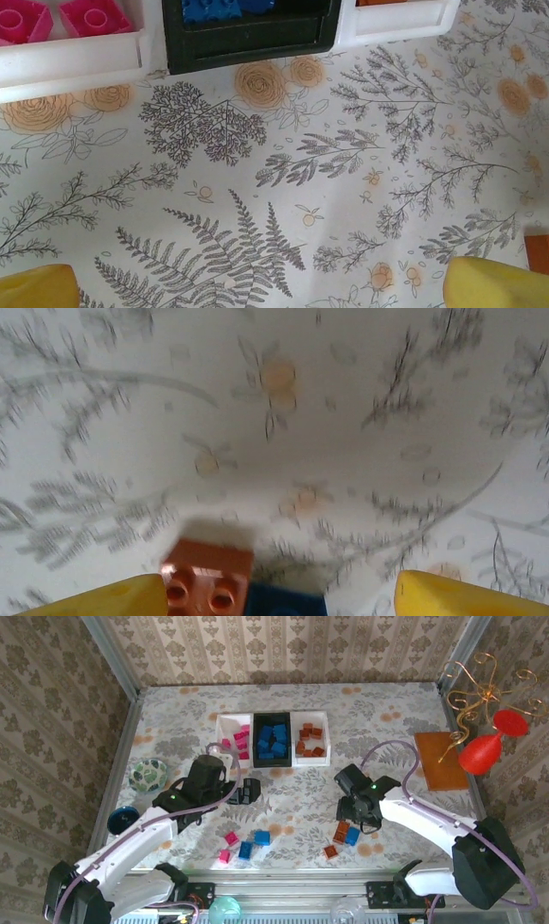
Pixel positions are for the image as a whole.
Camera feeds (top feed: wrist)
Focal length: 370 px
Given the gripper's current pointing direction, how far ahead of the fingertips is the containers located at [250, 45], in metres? 0.173 metres.
